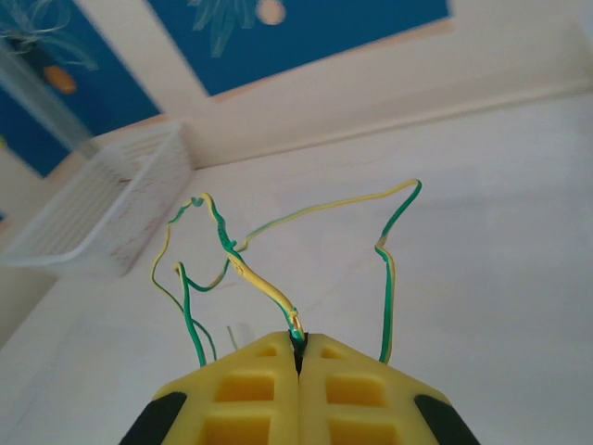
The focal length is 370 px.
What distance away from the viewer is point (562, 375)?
0.858ft

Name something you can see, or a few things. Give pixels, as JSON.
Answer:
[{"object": "green-yellow cable", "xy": [266, 285]}]

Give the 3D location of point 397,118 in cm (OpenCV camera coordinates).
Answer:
(16.4, -16.6, 57.8)

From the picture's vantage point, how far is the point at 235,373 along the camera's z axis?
7.2 centimetres

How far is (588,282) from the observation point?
0.29 m

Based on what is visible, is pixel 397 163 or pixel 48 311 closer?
pixel 397 163

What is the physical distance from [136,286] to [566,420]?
55.0 centimetres

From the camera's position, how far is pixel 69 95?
30.29 inches

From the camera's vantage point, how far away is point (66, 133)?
32.24 inches

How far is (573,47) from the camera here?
43.8 centimetres

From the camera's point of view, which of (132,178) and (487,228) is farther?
(132,178)

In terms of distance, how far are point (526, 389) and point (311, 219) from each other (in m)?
0.31

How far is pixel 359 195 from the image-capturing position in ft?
1.62

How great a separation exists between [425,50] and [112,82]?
1.894ft

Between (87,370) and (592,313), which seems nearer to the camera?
(592,313)

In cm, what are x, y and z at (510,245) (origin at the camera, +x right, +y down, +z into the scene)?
(20.8, 2.2, 34.8)

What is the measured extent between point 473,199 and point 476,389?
0.21 m

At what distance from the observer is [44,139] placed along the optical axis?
79.6 centimetres
